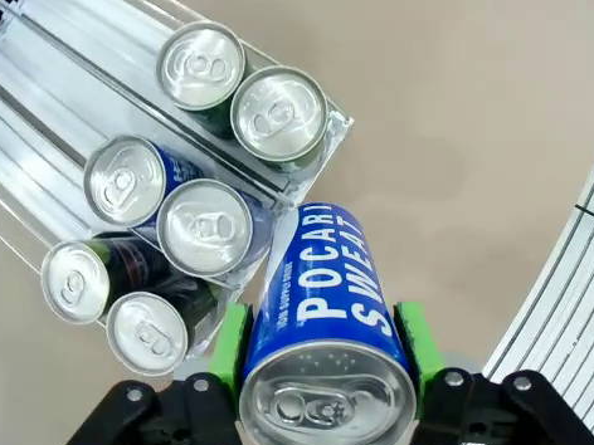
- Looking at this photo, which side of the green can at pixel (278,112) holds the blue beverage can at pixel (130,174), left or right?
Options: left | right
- left
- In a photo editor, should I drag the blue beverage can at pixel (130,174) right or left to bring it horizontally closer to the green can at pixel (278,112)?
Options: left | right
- right
